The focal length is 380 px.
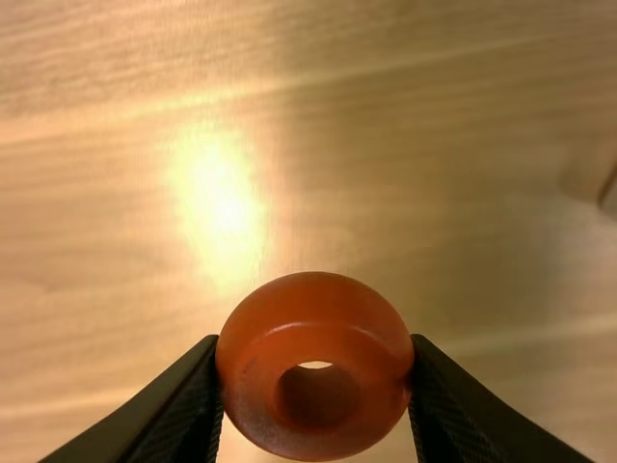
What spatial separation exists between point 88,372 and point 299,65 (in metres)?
0.21

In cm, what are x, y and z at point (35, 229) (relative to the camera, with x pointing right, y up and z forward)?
(-13.9, 0.0, 18.8)

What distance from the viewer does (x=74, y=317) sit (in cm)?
21.0

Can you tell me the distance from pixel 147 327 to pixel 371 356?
0.593 feet

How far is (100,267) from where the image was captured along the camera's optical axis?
0.20m

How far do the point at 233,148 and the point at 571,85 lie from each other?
154 millimetres

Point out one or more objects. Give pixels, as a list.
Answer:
- orange ring (315, 323)

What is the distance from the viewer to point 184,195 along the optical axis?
0.18 m

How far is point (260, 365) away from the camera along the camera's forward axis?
2.84 inches

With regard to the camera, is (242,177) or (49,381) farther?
(49,381)

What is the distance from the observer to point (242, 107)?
167 millimetres

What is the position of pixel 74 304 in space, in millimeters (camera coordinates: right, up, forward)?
(-131, -41, 207)

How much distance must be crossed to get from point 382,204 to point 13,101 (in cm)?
17.2

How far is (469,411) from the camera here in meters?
0.06

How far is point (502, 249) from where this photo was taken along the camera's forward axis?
0.657ft

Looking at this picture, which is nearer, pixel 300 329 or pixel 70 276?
pixel 300 329

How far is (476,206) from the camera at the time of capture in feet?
0.62

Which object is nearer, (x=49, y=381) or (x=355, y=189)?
(x=355, y=189)
